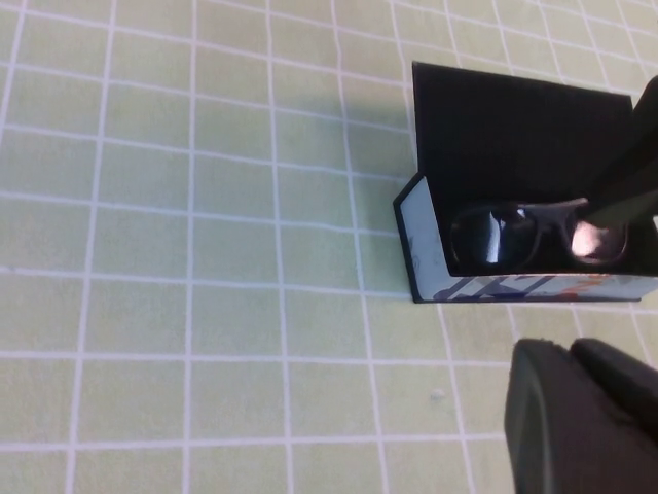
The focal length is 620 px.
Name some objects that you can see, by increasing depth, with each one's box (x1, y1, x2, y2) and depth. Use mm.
- black sunglasses: [450, 199, 628, 270], 343 mm
- black open box: [394, 63, 658, 303], 360 mm

